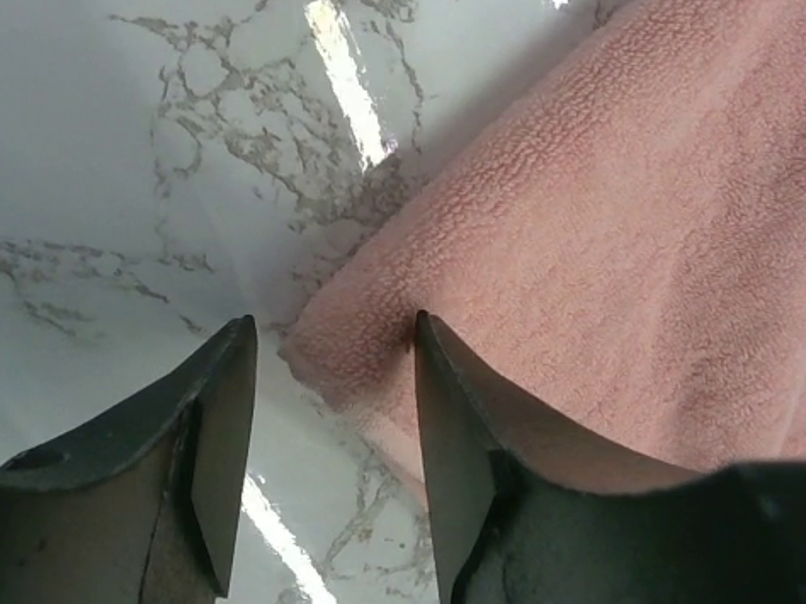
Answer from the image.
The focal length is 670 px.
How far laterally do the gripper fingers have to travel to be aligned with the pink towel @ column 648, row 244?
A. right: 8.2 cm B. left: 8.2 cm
A
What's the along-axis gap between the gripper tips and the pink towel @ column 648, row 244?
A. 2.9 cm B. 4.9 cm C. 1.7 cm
A
